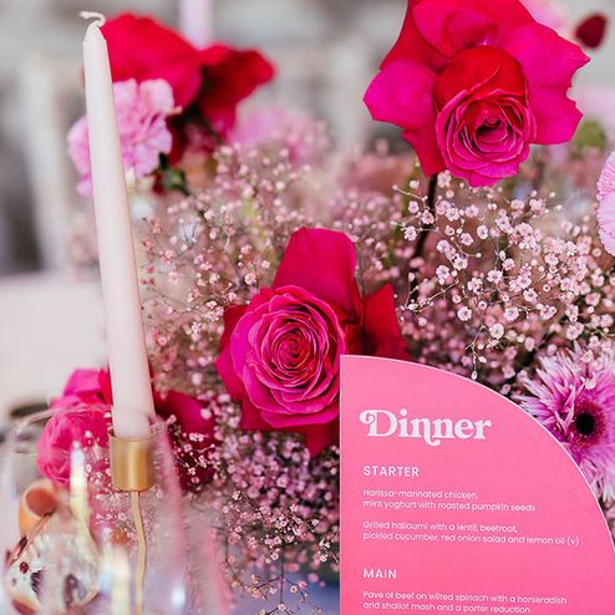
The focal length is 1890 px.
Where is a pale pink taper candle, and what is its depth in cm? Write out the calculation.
Pixel: (117, 247)
Edge pixels: (87, 15), (136, 437)
Span in the image = √((136 - 87)² + (437 - 15)²) = 425 px
Actual span ≈ 21.1 cm
Depth = focal length × actual span / span in the image = 1890 × 21.1 / 425 = 93.8 cm
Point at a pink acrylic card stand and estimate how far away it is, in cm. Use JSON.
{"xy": [468, 580], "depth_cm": 94.6}
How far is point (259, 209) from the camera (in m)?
1.13
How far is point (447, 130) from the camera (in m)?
0.98
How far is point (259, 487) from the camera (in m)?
1.04
